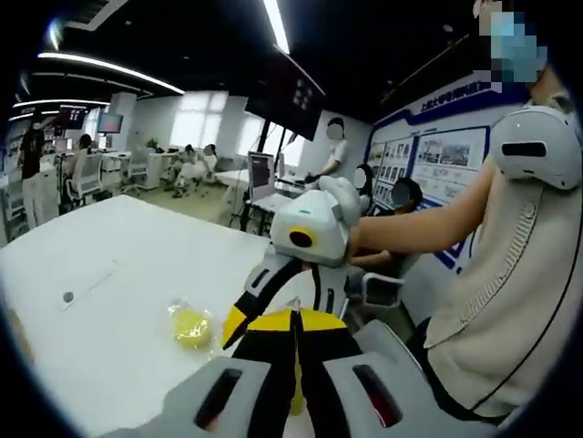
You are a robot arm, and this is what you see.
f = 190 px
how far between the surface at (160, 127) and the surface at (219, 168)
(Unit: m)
2.52 m
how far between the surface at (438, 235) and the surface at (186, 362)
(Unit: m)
0.50 m
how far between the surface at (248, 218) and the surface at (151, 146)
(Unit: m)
4.11 m
